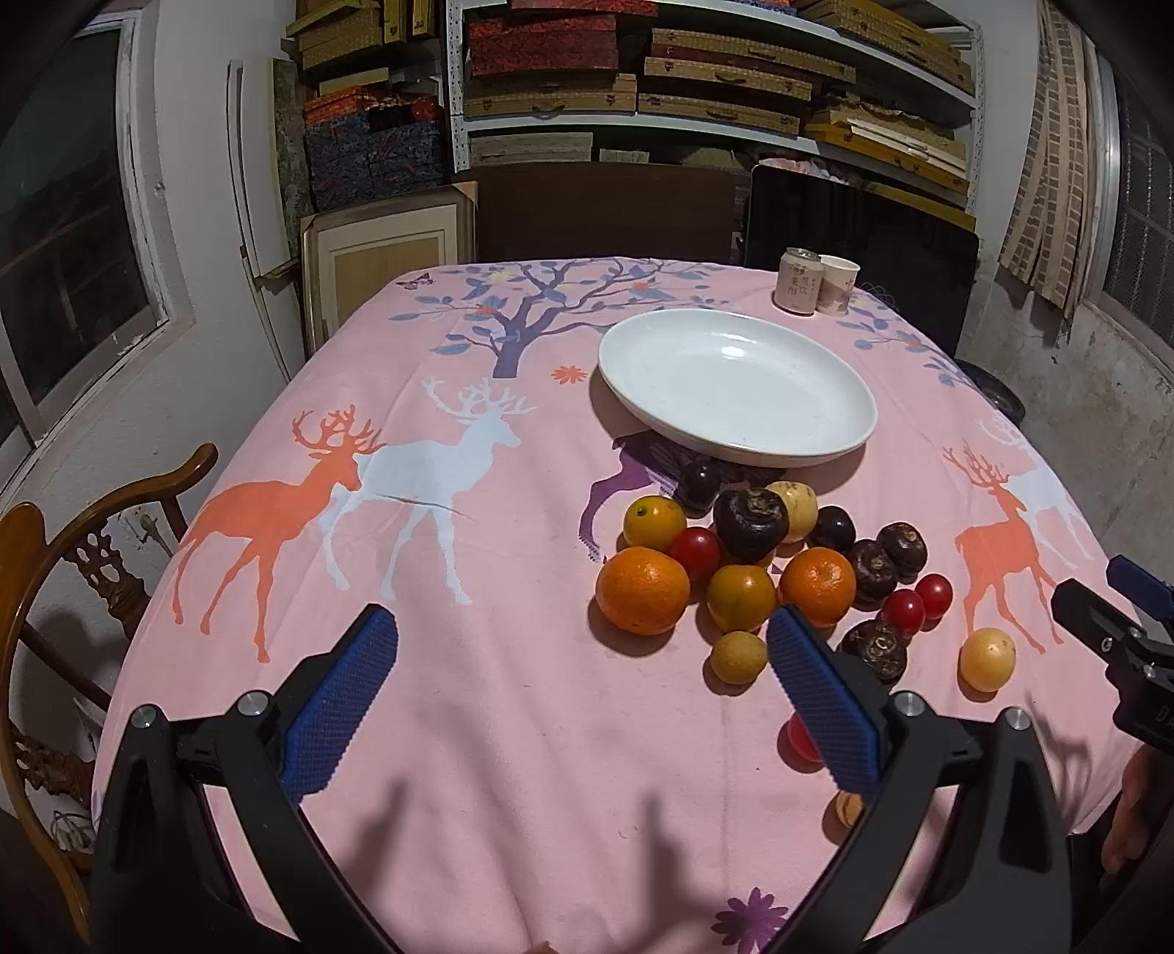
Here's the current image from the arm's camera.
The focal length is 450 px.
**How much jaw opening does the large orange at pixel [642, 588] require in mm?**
approximately 46mm

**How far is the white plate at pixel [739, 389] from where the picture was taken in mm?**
approximately 397mm

